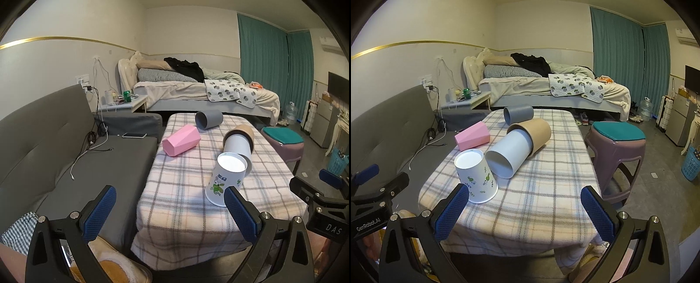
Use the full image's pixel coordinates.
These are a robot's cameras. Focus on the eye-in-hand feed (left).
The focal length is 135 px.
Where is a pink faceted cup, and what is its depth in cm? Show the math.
Position in the image: (181, 142)
Edge pixels: (163, 150), (198, 131)
Apparent size = √((198 - 163)² + (150 - 131)²) = 40 px
True size ≈ 11.0 cm
Depth = focal length × true size / apparent size = 135 × 11.0 / 40 = 37.1 cm
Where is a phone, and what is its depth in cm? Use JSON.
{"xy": [134, 135], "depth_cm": 92.2}
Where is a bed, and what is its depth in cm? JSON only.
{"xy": [196, 91], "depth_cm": 145.5}
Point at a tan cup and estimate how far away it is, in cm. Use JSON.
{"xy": [245, 130], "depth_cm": 30.0}
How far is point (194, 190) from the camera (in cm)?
25.9
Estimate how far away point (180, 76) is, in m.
1.54
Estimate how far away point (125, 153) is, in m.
0.74
